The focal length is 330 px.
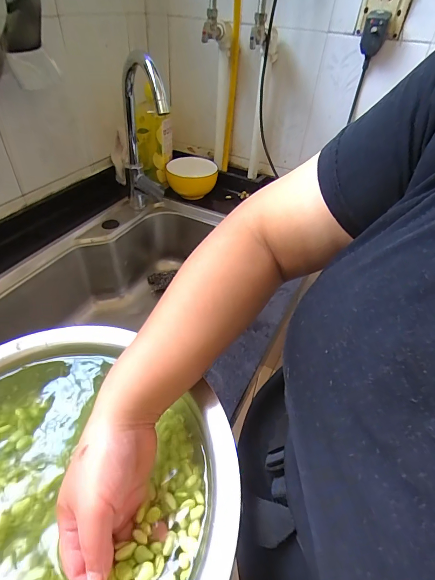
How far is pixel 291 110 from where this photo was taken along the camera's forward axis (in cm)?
77.3

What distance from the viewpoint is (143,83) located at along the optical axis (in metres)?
0.711

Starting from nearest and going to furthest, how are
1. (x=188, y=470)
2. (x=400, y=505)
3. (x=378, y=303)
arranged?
1. (x=400, y=505)
2. (x=378, y=303)
3. (x=188, y=470)

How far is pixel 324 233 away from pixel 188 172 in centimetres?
65.7

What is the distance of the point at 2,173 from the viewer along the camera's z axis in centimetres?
67.4

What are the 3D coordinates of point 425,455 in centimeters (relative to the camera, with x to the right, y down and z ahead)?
(9.1, 7.2, 14.5)

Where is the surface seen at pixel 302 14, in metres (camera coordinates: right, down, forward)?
(0.181, -0.591, 0.696)

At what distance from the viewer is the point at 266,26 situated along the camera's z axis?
0.641m

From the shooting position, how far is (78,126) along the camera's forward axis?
81.4 centimetres

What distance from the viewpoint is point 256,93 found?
792 millimetres

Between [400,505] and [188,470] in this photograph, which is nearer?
[400,505]

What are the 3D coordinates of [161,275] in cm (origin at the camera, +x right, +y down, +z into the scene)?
(-15.1, -3.9, 88.7)

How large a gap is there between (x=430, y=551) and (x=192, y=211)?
0.784 meters

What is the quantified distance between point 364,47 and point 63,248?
732mm

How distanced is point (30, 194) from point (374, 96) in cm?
78.8

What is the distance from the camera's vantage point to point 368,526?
147 millimetres

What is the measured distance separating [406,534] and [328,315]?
0.353 ft

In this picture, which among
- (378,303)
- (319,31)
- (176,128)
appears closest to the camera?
(378,303)

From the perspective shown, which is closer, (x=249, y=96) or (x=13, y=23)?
(x=13, y=23)

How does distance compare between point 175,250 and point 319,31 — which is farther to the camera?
point 175,250

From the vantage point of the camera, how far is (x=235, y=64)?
744 millimetres

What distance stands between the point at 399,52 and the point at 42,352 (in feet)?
2.682

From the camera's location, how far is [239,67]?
732 mm
